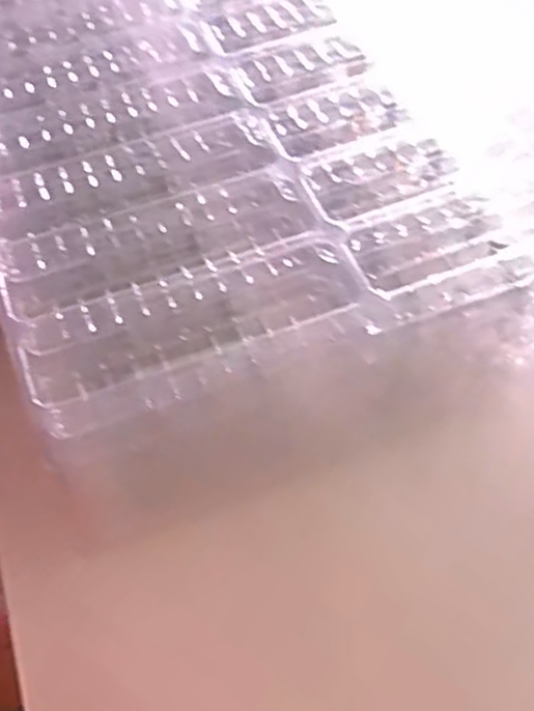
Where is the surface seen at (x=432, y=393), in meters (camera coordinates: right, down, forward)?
(0.108, 0.025, 0.498)

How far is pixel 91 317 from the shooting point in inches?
15.48

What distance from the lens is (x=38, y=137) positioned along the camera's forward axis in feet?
1.592

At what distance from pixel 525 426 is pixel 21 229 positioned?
33.4 cm

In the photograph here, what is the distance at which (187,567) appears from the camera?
1.485 feet

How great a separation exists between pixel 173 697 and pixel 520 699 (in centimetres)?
19.1

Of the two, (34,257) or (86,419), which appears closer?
(86,419)

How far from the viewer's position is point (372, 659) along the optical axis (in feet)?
1.450

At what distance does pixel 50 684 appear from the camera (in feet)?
1.353

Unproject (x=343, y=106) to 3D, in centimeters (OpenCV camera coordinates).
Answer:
(4.9, -16.0, 49.2)

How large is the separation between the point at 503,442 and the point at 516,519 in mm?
50

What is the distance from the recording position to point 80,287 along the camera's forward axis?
42.6 centimetres

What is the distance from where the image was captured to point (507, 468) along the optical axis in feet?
1.562

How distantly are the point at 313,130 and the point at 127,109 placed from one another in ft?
0.409

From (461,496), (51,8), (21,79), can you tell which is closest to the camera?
(461,496)

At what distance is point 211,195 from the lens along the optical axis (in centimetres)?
45.2

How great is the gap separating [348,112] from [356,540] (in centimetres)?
27.1

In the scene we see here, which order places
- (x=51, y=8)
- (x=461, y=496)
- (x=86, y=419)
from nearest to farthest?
(x=86, y=419)
(x=461, y=496)
(x=51, y=8)

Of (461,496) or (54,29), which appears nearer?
(461,496)

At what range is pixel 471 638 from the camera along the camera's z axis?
436mm

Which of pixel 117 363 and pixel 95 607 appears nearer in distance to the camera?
pixel 117 363

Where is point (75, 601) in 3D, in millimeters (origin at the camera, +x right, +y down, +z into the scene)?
(-110, 142, 432)

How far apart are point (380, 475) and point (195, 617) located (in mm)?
141
